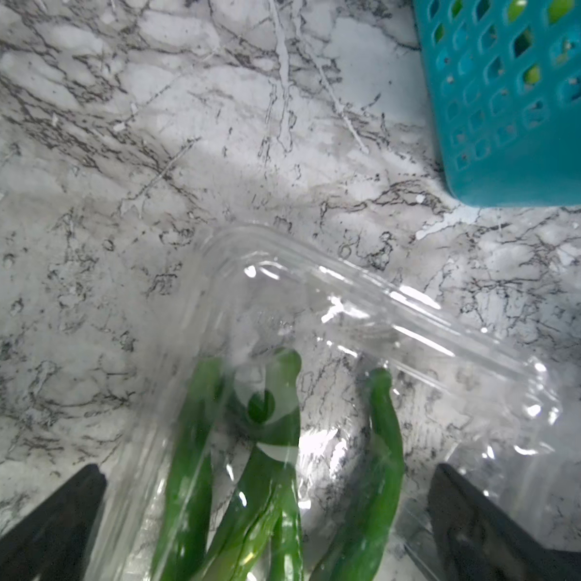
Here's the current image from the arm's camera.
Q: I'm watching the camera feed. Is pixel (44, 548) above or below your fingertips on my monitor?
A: below
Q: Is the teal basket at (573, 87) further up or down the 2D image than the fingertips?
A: up
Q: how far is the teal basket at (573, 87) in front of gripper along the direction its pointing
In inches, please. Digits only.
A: 2.0
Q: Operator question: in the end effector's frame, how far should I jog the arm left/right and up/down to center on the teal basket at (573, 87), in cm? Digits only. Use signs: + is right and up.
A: 9.4, 9.6
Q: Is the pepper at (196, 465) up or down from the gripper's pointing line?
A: down
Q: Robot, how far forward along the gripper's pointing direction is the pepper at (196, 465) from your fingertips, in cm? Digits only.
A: 2.2
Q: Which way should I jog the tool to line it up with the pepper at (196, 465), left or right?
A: left
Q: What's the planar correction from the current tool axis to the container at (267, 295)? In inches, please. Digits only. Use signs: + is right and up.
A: 0.2, 0.9
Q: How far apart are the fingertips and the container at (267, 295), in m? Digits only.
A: 0.071
